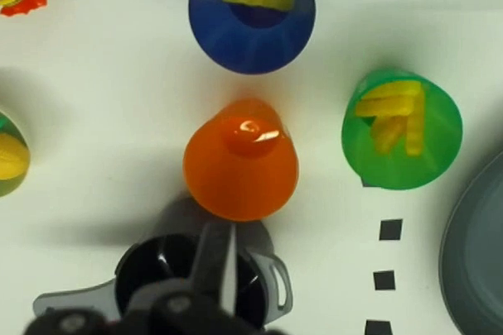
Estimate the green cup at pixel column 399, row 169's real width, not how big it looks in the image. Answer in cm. 8 cm
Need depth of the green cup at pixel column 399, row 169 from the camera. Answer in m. 0.41 m
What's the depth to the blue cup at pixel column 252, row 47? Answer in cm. 42 cm
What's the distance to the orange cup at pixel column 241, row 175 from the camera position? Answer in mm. 458 mm
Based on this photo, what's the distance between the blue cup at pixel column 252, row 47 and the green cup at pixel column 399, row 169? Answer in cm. 13 cm
